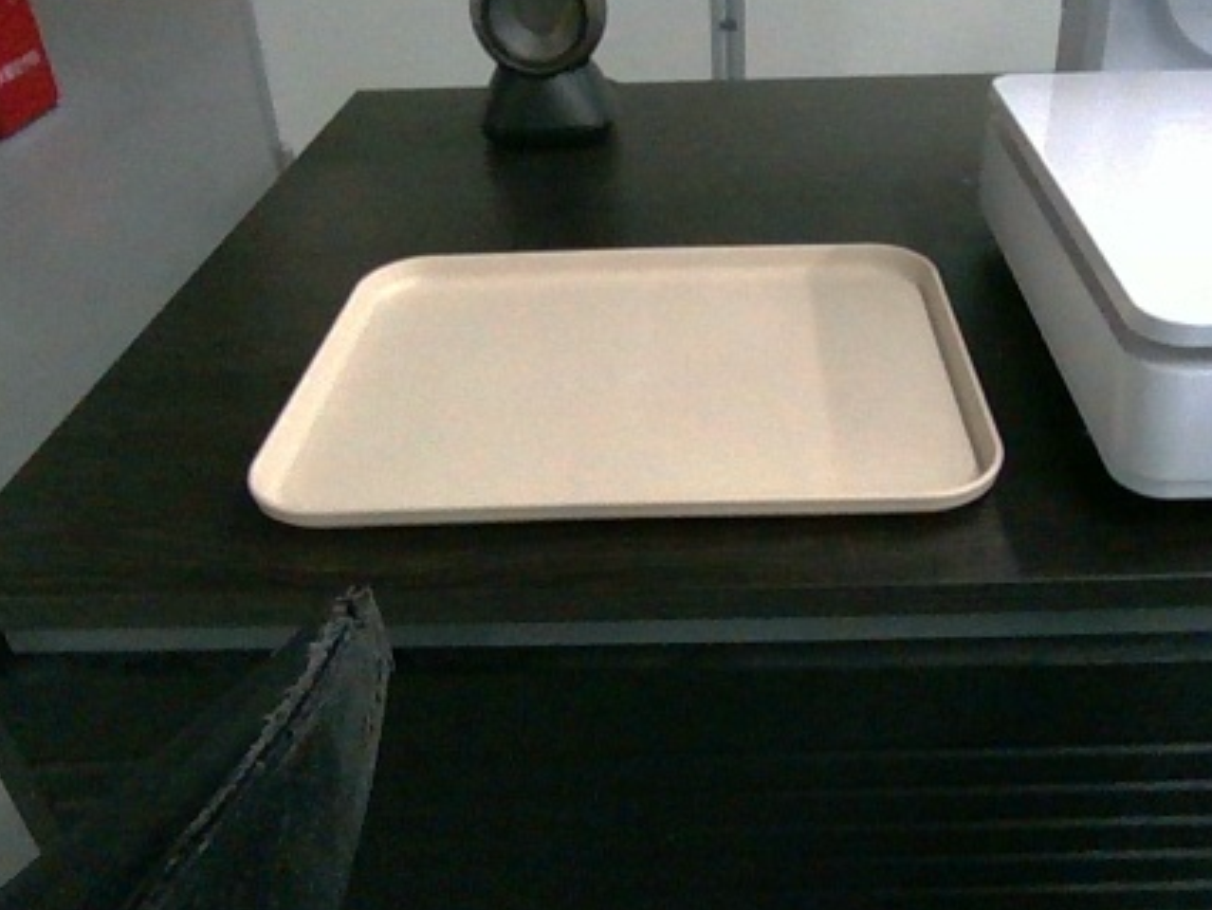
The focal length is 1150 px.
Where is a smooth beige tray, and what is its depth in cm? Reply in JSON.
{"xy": [627, 382], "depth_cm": 52.7}
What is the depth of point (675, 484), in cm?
45.9
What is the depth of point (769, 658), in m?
0.427
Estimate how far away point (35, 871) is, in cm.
6.8
